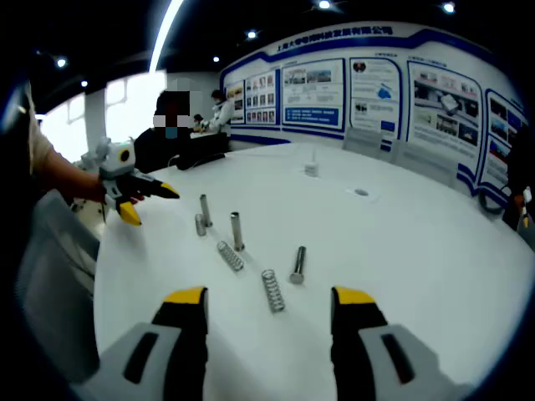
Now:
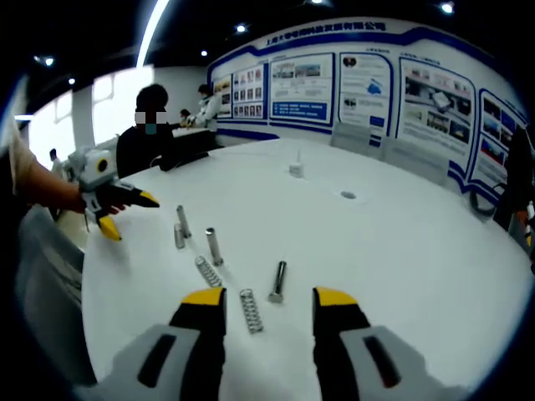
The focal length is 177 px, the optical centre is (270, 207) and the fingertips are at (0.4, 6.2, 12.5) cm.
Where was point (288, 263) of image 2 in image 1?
[307, 249]
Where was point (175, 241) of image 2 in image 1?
[197, 229]
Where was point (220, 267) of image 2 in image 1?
[241, 252]
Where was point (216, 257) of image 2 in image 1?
[238, 243]
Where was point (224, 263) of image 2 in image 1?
[245, 249]
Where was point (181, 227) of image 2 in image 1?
[203, 217]
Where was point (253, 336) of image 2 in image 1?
[275, 315]
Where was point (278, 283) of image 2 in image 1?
[299, 266]
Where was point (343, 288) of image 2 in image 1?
[361, 286]
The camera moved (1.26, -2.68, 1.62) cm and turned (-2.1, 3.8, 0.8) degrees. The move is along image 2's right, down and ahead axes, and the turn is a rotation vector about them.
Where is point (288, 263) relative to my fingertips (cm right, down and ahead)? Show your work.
Same point in image 1: (307, 249)
Lens distortion: small
Corrected for the turn = (307, 249) rotated by (2.1, -3.8, -0.8) degrees = (295, 241)
Parallax in y = 241 - 263 = -22 px
Pixels from centre = 241 - 207 = 34 px
Depth = (focal length * move down - pixels from centre * move ahead) / parallax = (177 * (-2.68) - 34 * 1.62) / (-22) = (-474.36 - 55.08) / (-22) = -529.44 / (-22) = 24.1 cm
Right of the camera: about 2.6 cm
Down from the camera: about 8.0 cm
From the fingertips = (right, down, depth) - fingertips = (2.6, 8.0, 24.1) - (0.4, 6.2, 12.5) = (2.2, 1.8, 11.6) cm
Would the fingertips close on that exact spot? no
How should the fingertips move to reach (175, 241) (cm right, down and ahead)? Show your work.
Same point in image 1: (197, 229)
Lens distortion: too large to triangulate
Estimated depth: about 25.7 cm
Right of the camera: about -15.5 cm
Down from the camera: about 5.6 cm
From the fingertips = (right, down, depth) - fingertips = (-15.5, 5.6, 25.7) - (0.4, 6.2, 12.5) = (-15.9, -0.6, 13.2) cm
Would the fingertips close on that exact spot? no
